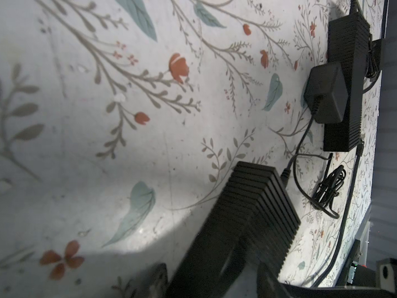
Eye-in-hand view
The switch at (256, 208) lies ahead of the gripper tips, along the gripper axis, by 2 cm.
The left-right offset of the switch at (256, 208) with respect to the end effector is 3 cm right.
